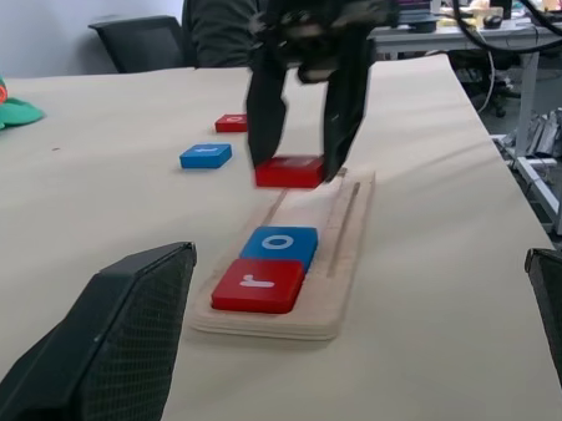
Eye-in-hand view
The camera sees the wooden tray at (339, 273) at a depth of 199 mm.
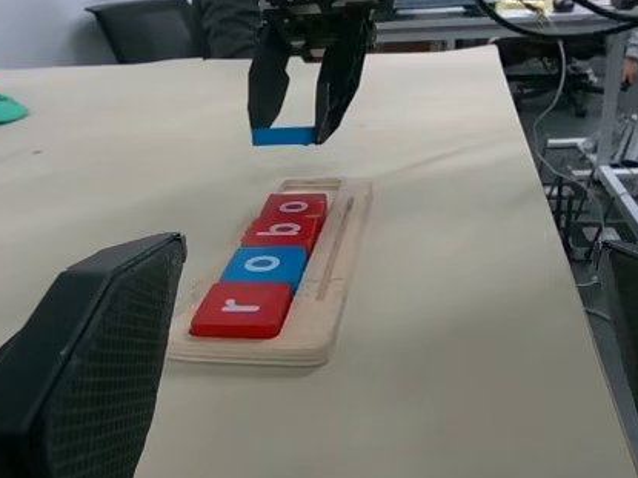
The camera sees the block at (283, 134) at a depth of 328 mm.
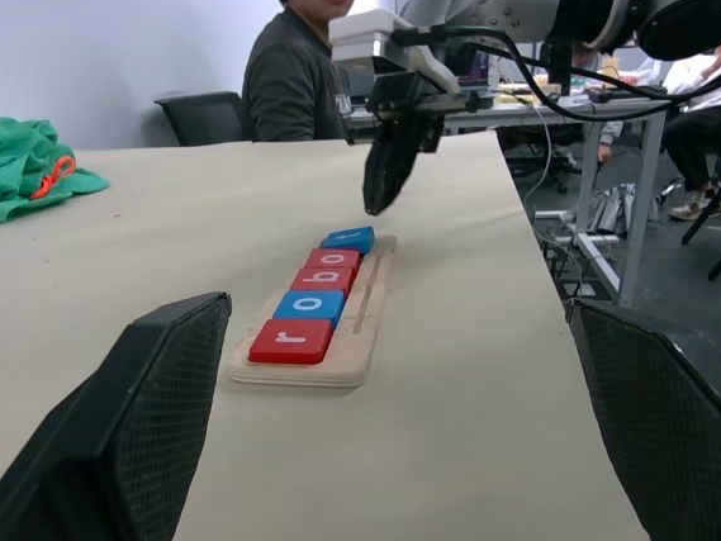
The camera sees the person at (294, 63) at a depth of 954 mm.
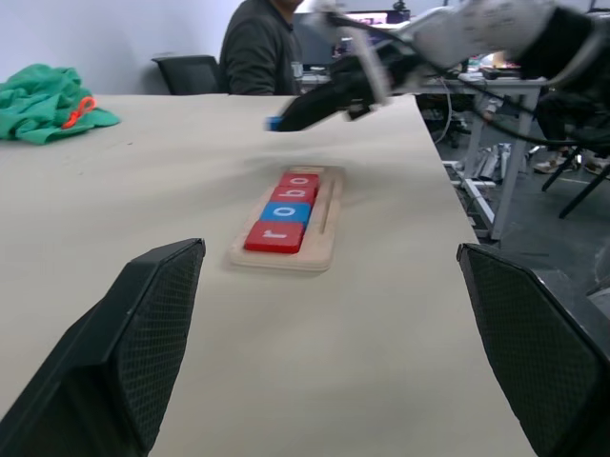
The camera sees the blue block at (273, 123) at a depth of 375 mm.
